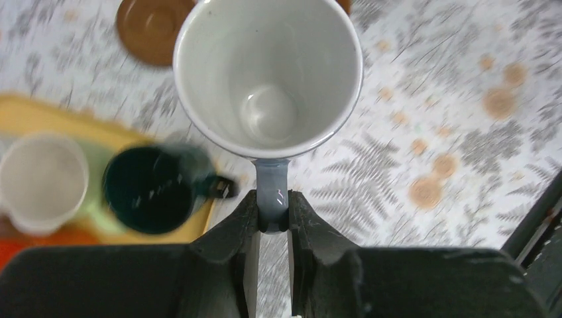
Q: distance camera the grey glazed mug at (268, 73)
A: approximately 147 millimeters
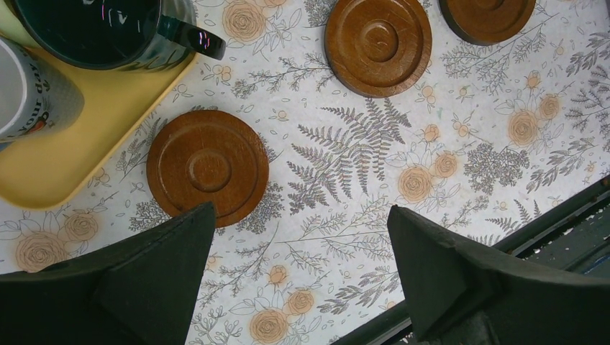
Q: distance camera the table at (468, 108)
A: approximately 337 millimeters
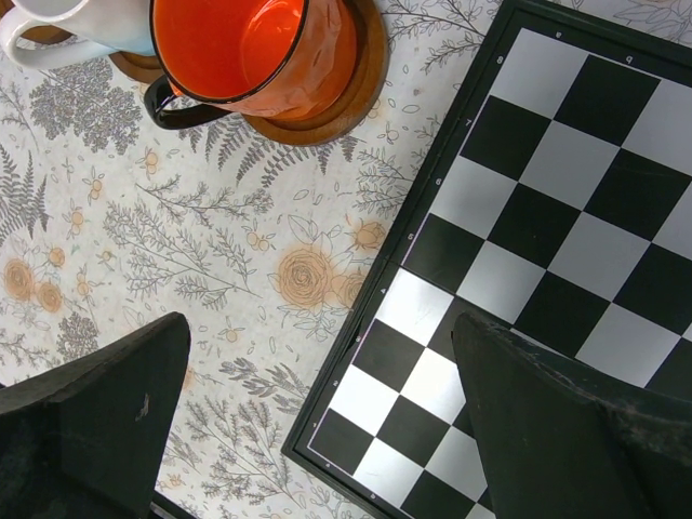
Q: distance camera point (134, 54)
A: approximately 336 millimeters
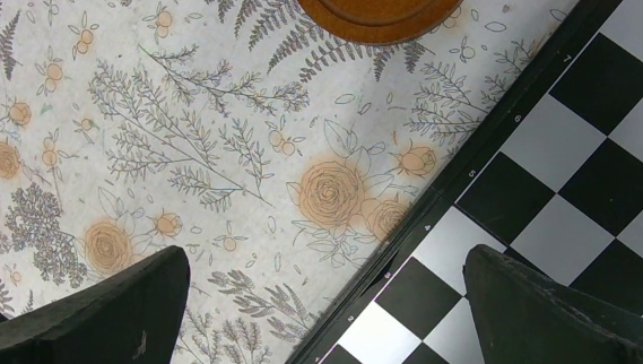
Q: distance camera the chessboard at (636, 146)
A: approximately 230 millimeters
